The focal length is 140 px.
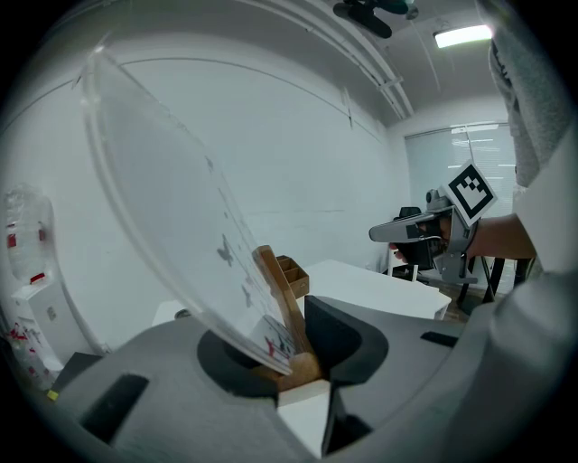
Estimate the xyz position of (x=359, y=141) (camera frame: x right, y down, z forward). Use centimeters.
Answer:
(83.5, -105.6, 134.5)

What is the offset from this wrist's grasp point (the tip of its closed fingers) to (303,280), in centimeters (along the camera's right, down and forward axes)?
(4.3, 12.5, 35.6)

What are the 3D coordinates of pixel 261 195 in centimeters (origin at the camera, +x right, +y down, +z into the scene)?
(-16.4, -20.4, 77.8)

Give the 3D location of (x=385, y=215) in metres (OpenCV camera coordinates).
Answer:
(1.419, -0.219, 1.776)

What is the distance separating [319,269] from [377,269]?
156.2cm

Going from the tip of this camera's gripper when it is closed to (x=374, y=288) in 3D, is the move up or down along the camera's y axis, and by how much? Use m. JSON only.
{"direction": "down", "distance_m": 0.181}

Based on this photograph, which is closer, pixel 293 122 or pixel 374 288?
pixel 374 288

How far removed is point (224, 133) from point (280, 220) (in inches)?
24.06

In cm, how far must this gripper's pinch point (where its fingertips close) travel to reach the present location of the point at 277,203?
76.6

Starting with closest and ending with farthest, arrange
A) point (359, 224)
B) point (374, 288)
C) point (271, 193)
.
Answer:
point (374, 288) → point (271, 193) → point (359, 224)

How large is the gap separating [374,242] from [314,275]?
1383 mm

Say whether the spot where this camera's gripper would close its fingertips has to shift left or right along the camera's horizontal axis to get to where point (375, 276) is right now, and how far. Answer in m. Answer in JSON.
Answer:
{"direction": "right", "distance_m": 0.396}

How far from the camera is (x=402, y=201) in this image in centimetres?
190.5

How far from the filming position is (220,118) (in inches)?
23.48

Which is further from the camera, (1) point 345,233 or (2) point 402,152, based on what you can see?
(2) point 402,152

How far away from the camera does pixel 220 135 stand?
2.013 feet

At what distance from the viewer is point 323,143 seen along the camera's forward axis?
1027mm

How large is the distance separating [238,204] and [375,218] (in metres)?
1.629

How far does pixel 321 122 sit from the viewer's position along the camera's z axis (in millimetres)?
1010

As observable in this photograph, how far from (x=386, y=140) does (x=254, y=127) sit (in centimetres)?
249.6

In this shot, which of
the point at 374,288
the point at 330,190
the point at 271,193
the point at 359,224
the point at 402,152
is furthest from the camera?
the point at 402,152

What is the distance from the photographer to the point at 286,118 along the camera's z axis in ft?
2.702

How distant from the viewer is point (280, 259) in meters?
0.568

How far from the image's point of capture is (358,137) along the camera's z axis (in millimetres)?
1339

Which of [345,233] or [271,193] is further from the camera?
[345,233]

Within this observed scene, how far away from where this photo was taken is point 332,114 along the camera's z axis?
108.4cm

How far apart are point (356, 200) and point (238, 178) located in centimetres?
114.7
